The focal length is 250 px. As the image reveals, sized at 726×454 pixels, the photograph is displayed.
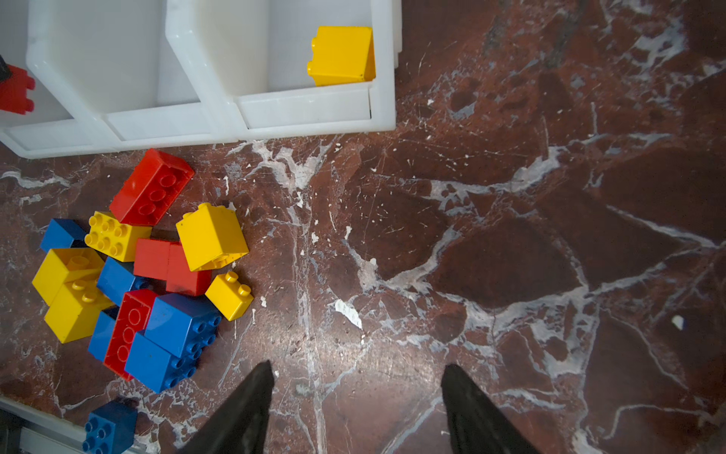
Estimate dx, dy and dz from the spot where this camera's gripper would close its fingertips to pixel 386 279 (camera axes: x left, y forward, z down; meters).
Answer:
(-0.025, 0.098, -0.014)

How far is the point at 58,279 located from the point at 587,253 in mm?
423

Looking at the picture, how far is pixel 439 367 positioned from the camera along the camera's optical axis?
0.182 meters

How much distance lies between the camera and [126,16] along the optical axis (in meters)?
0.221

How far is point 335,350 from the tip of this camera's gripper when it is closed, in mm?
113

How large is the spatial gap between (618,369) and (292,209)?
241mm

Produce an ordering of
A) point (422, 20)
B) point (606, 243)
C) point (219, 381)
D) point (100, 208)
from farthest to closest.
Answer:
point (100, 208)
point (219, 381)
point (422, 20)
point (606, 243)

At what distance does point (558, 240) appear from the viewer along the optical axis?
0.168 m

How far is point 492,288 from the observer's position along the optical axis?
0.176 m

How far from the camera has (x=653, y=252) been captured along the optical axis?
0.156m

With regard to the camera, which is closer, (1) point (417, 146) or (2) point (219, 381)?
(1) point (417, 146)

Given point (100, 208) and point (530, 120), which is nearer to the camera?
point (530, 120)

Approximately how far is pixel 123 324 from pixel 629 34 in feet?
1.413

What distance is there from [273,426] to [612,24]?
363mm

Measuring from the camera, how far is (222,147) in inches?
9.13

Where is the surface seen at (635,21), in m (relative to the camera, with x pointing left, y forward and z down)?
(-0.178, 0.162, -0.123)

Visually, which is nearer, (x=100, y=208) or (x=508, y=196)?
(x=508, y=196)

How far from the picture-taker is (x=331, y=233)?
0.670ft

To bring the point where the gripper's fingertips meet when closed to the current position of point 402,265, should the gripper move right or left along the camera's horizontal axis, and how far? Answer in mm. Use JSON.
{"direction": "right", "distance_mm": 37}

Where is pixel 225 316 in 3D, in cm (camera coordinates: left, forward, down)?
(10.3, 20.7, 6.6)

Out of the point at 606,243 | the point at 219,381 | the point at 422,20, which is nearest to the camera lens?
the point at 606,243

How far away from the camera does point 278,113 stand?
17.5cm

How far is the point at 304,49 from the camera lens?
0.695ft

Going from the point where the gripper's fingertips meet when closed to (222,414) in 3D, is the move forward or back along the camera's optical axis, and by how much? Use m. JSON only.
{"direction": "back", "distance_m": 0.025}

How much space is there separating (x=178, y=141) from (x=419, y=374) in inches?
9.81

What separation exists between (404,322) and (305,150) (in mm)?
149

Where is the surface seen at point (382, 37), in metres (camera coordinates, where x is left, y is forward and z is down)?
(-0.015, 0.133, -0.093)
